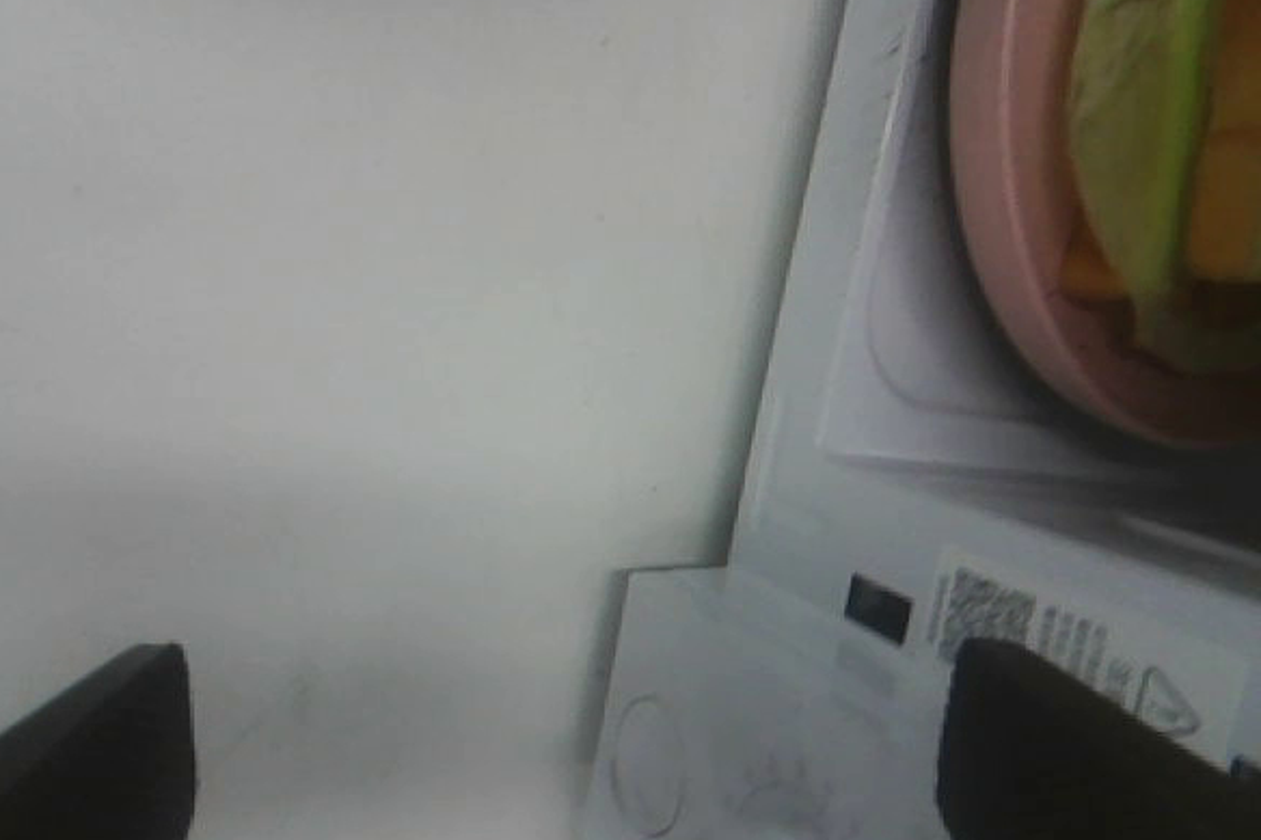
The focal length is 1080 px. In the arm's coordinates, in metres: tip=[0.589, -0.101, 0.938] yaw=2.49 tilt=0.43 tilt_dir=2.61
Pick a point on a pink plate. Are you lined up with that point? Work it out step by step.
Pink plate: pixel (1177, 409)
Going straight down, the gripper lands at: (255, 360)
Gap right in the image ~ 0.246 m
Gap up in the image ~ -0.019 m
Image right, in the arm's axes = (cos(yaw), sin(yaw)) = (cos(2.49), sin(2.49)) = (-0.795, 0.606)
Image up, in the arm's axes = (-sin(yaw), cos(yaw)) = (-0.606, -0.795)
Move = gap right * image right + gap up * image up = 0.246 * (-0.795, 0.606) + (-0.019) * (-0.606, -0.795) = (-0.184, 0.164) m
Target = tip + move = (0.589, -0.101) + (-0.184, 0.164) = (0.405, 0.063) m
Distance to move = sqrt((-0.184)**2 + 0.164**2) = 0.246 m
Lined up (within 0.02 m)? 0.246 >= 0.02, so no
